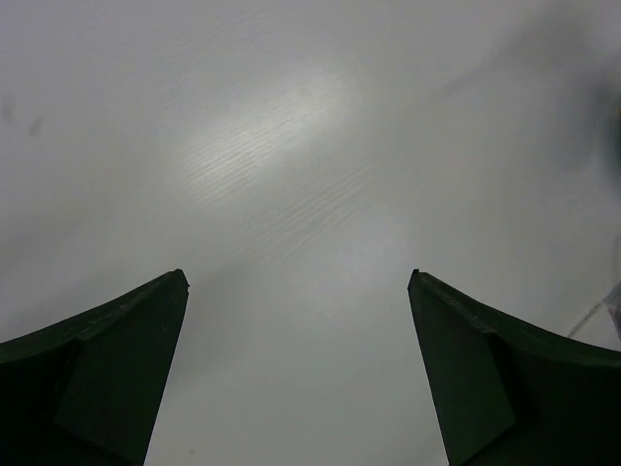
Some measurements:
Is pixel <425, 60> set back farther from the camera than pixel <569, 43>?
Options: Yes | No
Answer:
No
Is pixel <259, 55> set back farther from the camera than pixel <42, 189>?
Options: No | Yes
Answer:
Yes
Is pixel <398, 134> set back farther from the camera than pixel <28, 308>?
Options: Yes | No
Answer:
Yes
For this image, determine the depth of pixel <273, 176>.
Options: 464 mm | 310 mm
Answer:
310 mm
Give me the direct distance from pixel <273, 176> to pixel <569, 43>.
Options: 255 mm | 171 mm | 381 mm | 568 mm
Answer:
381 mm
